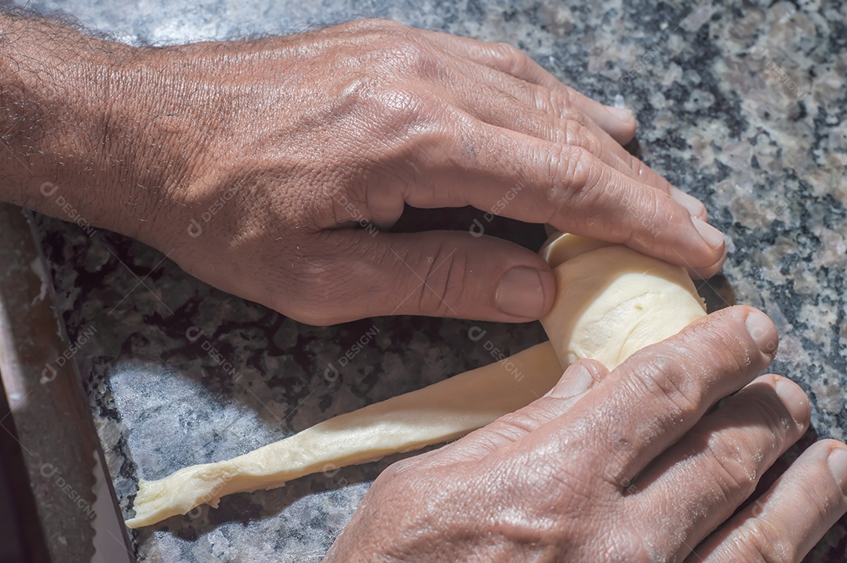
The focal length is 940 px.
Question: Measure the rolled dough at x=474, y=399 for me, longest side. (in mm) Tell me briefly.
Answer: At its longest, the rolled dough at x=474, y=399 measures roughly 180 mm.

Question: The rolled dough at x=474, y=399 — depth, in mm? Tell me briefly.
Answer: The camera is separated from the rolled dough at x=474, y=399 by 283 mm.

